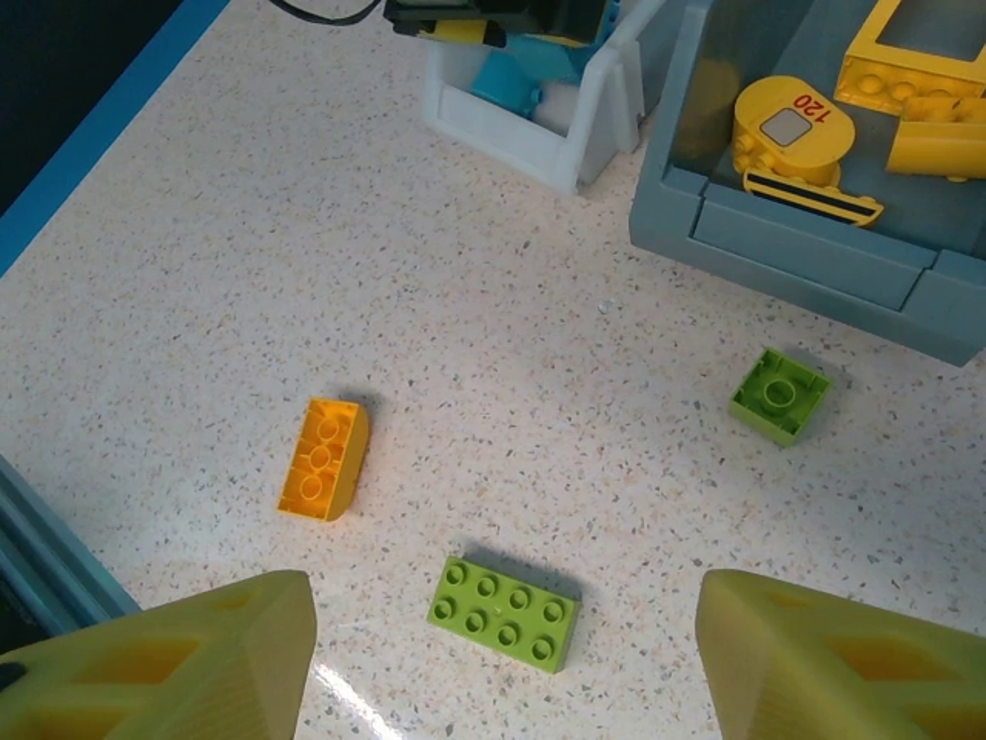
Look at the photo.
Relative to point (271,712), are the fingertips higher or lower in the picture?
Higher
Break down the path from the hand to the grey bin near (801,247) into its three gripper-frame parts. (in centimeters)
right: 13, then up: 1, then forward: 18
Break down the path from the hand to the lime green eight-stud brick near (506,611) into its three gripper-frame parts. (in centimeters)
right: 0, then down: 14, then forward: 13
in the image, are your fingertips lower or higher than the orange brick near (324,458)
Lower
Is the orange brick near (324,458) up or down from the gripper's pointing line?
down
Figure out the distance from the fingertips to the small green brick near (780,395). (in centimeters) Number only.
22
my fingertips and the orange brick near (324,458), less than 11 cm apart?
No
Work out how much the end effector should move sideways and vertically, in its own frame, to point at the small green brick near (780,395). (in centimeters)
right: 13, then down: 6
